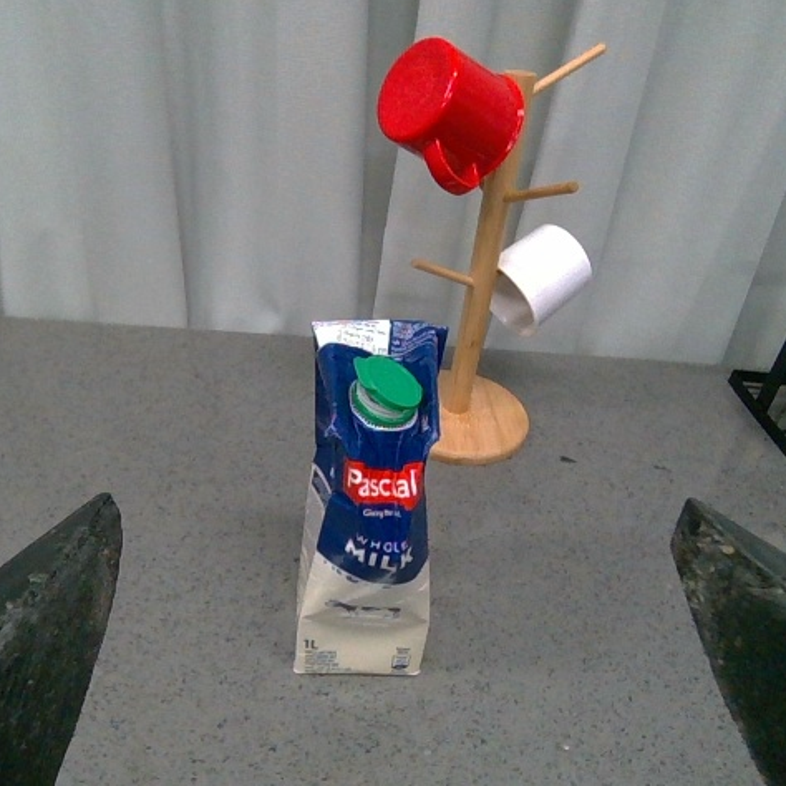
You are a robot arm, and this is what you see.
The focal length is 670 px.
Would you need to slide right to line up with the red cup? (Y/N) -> Y
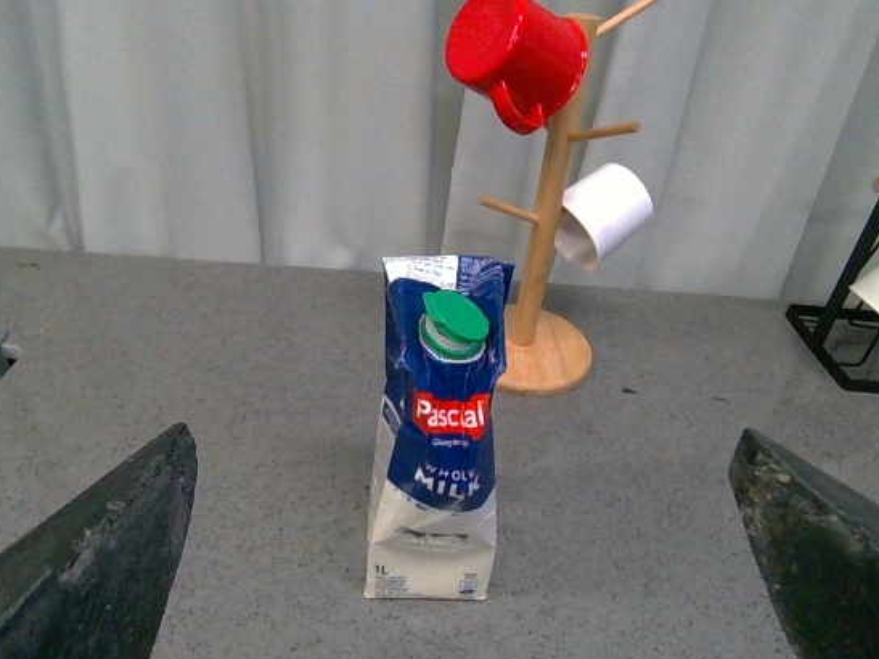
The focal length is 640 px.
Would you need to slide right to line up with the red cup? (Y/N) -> Y
